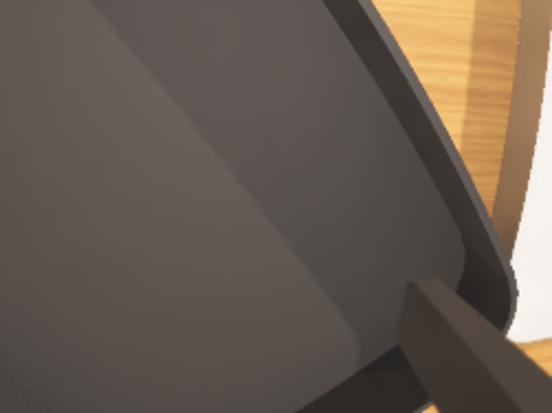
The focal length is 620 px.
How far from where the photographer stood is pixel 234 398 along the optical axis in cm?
28.7

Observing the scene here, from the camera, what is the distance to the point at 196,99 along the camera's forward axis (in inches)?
8.75

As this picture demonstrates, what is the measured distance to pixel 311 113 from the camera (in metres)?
0.236

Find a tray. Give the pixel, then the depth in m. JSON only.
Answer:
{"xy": [102, 152], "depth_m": 0.221}

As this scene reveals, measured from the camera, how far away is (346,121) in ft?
0.793

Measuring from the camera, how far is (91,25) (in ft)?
0.659

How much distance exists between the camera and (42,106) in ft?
0.682

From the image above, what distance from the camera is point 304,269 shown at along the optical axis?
26.5 cm

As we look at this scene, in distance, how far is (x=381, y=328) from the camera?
29.1 centimetres
